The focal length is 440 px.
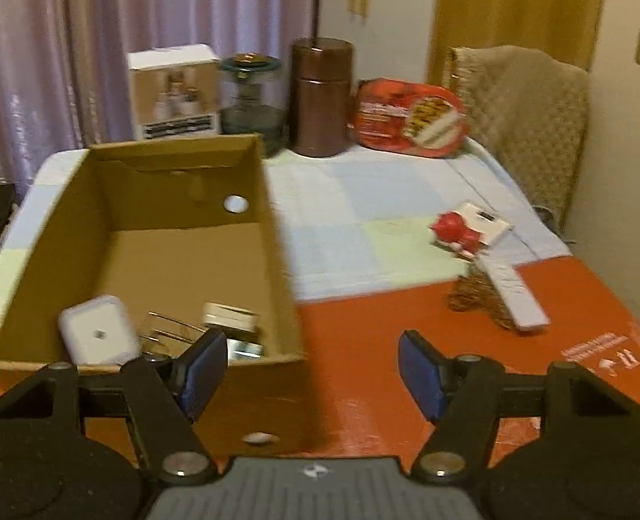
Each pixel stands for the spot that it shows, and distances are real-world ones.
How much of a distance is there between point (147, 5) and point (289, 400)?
1497 millimetres

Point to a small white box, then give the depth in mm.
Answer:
[230,318], 398 mm

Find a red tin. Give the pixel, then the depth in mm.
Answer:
(408,116), 746 mm

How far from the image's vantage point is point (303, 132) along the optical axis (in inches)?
28.86

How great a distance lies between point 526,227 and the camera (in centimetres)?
61.7

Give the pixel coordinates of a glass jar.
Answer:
(250, 101)

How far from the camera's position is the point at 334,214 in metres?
0.617

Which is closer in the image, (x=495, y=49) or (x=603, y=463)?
(x=603, y=463)

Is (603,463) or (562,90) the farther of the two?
(562,90)

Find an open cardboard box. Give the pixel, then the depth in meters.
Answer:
(149, 233), 0.549 meters

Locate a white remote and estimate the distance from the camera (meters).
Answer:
[514, 293], 0.476 meters

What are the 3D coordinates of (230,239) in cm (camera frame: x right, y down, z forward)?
(-11.3, -2.6, 55.2)

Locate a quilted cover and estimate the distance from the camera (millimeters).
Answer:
(526, 116), 872 millimeters

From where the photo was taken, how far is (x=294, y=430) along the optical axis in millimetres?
312

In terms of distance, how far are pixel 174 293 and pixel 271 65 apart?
0.407 meters

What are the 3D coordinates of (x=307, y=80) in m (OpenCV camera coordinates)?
(-0.020, -0.292, 0.678)

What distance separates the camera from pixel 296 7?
4.601 ft

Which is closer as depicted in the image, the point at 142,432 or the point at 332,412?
the point at 142,432

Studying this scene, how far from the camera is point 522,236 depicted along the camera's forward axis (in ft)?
1.951

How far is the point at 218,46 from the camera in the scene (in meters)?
1.406

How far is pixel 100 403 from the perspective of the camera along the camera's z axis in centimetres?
8.7

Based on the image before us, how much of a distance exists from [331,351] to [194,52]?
50.0cm

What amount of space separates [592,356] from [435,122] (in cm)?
49.1
